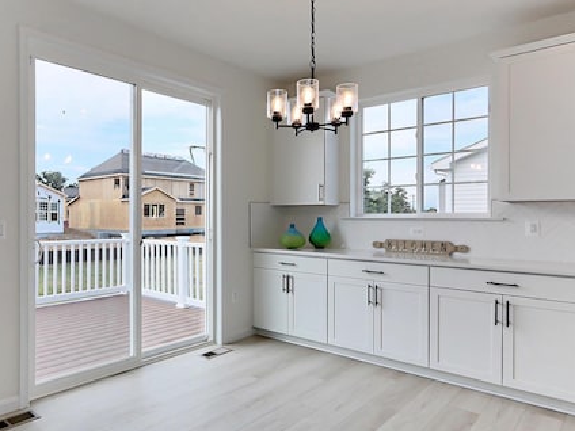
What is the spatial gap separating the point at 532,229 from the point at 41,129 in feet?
12.4

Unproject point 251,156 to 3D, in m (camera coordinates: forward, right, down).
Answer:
(4.52, -0.41, -0.63)

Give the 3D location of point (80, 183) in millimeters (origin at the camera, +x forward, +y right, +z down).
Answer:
(3014, -1577, -243)

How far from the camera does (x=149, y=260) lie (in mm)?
5036

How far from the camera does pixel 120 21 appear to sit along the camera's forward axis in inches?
125

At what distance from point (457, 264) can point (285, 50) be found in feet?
7.78

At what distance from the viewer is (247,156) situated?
4.46 meters

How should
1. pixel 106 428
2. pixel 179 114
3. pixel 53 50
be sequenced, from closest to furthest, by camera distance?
1. pixel 106 428
2. pixel 53 50
3. pixel 179 114

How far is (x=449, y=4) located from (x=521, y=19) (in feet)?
2.32

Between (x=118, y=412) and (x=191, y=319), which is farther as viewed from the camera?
(x=191, y=319)

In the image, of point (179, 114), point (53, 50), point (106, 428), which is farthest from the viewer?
point (179, 114)

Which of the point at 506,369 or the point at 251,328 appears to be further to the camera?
the point at 251,328

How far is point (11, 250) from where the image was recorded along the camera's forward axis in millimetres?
2516

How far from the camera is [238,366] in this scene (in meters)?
3.50

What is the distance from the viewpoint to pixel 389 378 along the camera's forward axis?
11.2ft

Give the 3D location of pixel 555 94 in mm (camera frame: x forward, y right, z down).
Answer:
(3245, 1846, -848)

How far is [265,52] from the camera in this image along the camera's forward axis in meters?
3.96

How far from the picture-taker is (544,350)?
3034mm

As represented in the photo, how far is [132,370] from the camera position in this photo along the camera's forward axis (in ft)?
10.7

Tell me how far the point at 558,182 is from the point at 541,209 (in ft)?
1.28

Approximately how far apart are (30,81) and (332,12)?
2.23 meters

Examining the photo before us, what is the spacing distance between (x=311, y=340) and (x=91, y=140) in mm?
2673

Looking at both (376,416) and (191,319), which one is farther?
(191,319)
